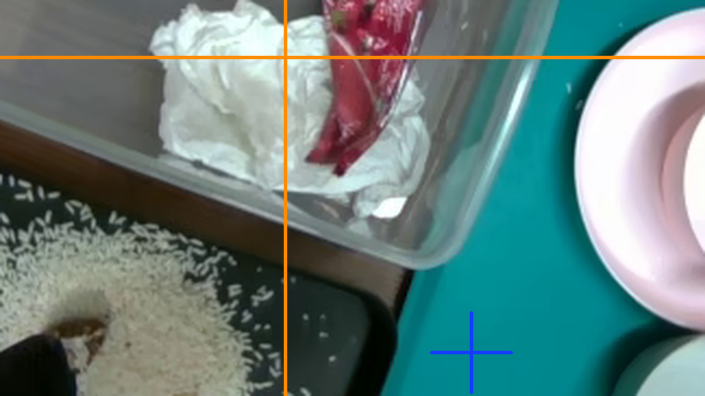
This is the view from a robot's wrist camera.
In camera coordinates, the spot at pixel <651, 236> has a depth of 15.6 inches.
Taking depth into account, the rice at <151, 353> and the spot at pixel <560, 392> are 8.9 inches apart.
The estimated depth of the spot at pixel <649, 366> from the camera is 15.4 inches.
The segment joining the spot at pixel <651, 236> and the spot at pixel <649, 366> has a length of 2.8 inches.
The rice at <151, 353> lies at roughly 15.2 inches from the camera.
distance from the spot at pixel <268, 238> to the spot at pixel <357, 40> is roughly 4.7 inches
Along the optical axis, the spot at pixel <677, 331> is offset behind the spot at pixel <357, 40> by 2.5 inches.
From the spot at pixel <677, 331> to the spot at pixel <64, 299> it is 13.4 inches.
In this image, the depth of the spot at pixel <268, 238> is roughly 15.5 inches.
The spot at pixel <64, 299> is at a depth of 15.1 inches.
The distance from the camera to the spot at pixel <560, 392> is 16.0 inches.
